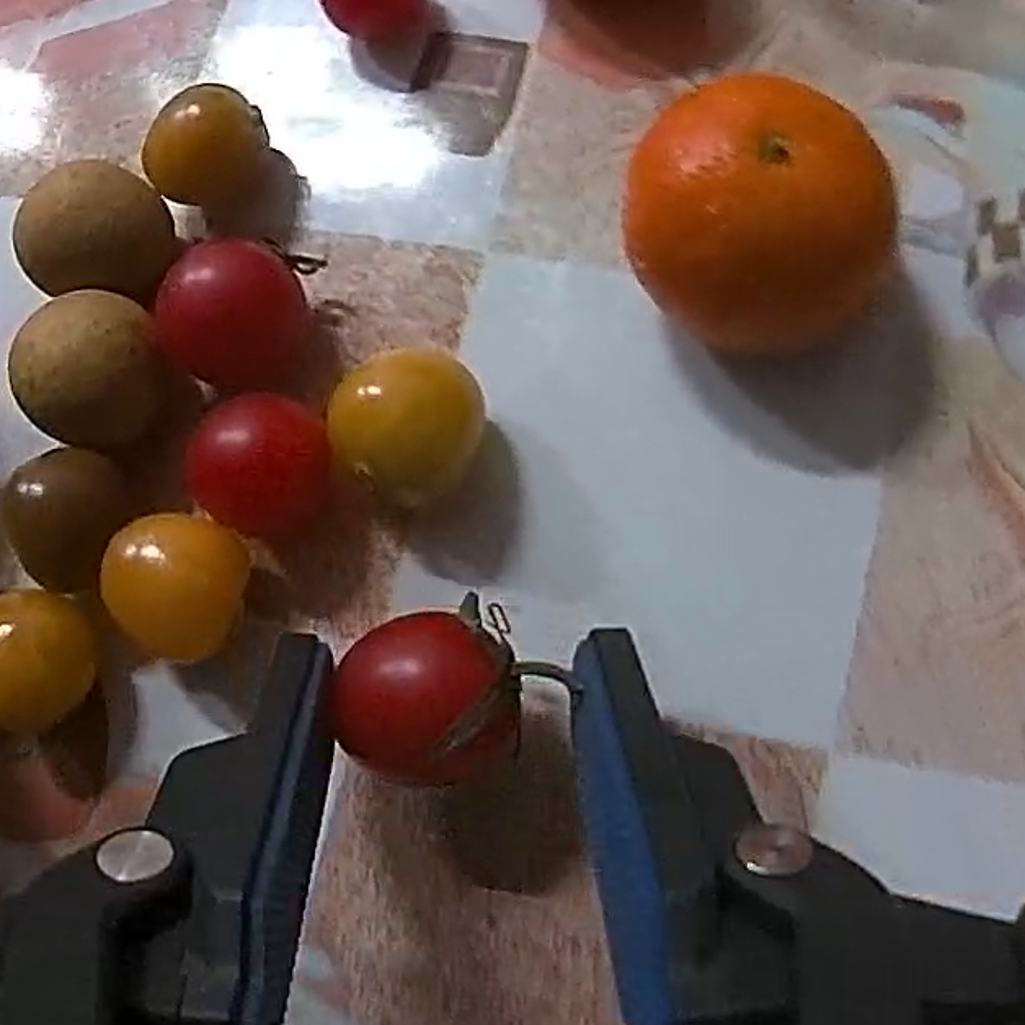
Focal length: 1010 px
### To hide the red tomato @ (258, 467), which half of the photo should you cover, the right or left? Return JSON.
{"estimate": "left"}

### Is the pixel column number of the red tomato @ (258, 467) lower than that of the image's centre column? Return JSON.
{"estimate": "yes"}

